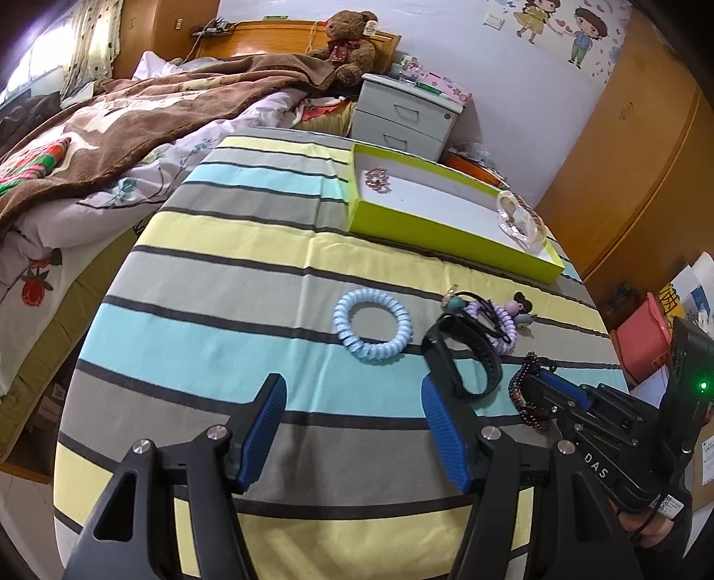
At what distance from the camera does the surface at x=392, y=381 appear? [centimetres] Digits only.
16.2

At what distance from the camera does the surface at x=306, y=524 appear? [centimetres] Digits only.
10.0

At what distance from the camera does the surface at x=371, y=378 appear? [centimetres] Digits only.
15.9

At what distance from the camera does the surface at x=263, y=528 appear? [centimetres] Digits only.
9.4

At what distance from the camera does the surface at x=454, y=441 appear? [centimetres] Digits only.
7.7

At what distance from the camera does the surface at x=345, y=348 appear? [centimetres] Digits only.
16.7

